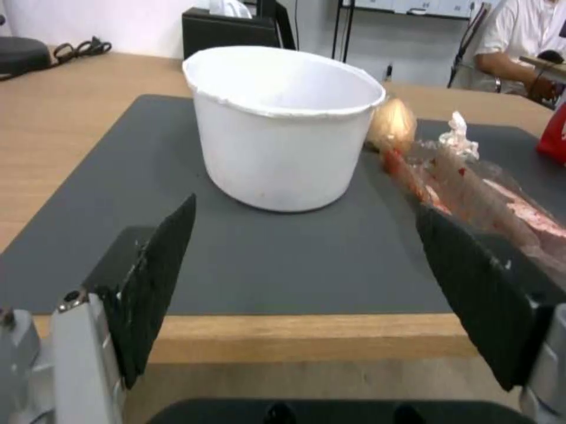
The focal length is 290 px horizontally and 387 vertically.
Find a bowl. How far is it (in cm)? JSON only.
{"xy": [283, 129], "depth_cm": 26.7}
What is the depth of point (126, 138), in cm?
40.1
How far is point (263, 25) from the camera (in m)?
0.63
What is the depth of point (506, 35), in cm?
167.1
